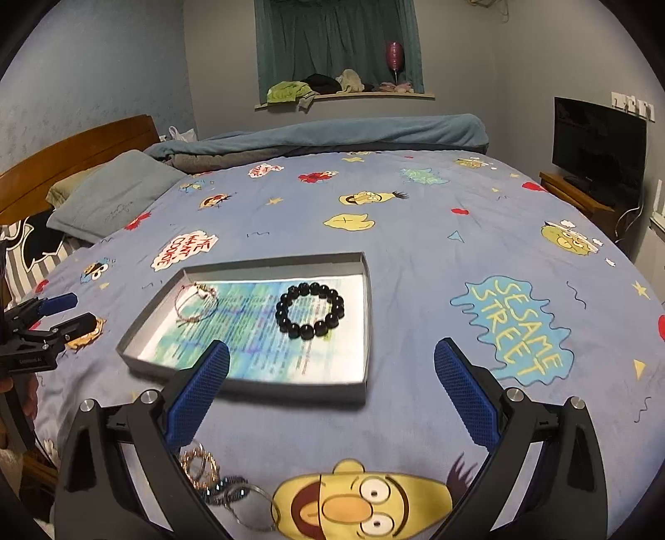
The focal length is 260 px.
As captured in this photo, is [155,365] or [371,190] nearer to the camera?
[155,365]

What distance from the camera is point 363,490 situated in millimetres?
138

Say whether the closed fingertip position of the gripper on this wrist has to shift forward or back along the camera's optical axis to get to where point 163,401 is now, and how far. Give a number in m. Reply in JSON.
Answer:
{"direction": "back", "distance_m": 0.068}

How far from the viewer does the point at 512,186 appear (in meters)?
0.57

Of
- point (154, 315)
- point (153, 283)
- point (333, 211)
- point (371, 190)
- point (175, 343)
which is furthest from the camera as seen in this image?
point (371, 190)

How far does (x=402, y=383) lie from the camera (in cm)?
20.5

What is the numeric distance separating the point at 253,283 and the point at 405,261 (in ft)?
0.73

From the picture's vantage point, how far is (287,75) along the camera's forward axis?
202.6cm

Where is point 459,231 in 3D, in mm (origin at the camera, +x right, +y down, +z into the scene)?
(228, -71, 404)

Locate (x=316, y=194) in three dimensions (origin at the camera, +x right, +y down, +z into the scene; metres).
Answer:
(-0.032, -0.206, 0.652)

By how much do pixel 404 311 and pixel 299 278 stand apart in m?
0.15

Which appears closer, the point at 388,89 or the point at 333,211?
the point at 333,211

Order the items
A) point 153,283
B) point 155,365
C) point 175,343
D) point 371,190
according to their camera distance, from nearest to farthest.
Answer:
1. point 155,365
2. point 175,343
3. point 153,283
4. point 371,190

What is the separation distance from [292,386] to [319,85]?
8.116 feet

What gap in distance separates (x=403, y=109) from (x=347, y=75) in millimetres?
697

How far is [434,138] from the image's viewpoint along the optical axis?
982mm

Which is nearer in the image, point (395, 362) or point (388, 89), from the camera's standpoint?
point (395, 362)

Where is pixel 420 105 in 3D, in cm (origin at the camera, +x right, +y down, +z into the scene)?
(82.6, -149.7, 182.8)

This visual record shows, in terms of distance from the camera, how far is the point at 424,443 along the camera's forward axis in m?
0.16

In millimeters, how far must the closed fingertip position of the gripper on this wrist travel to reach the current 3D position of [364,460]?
115

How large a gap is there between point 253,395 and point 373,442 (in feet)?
0.37

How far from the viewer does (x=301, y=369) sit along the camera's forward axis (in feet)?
0.76

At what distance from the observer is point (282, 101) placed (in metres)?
1.85

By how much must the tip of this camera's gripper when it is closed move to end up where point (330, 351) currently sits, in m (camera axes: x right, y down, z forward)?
(0.001, 0.042, 0.117)

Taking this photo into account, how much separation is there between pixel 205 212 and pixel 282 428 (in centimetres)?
65.5

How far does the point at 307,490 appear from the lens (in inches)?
5.63

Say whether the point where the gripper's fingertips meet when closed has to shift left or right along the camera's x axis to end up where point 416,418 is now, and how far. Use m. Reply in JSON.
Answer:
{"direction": "right", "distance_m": 0.071}
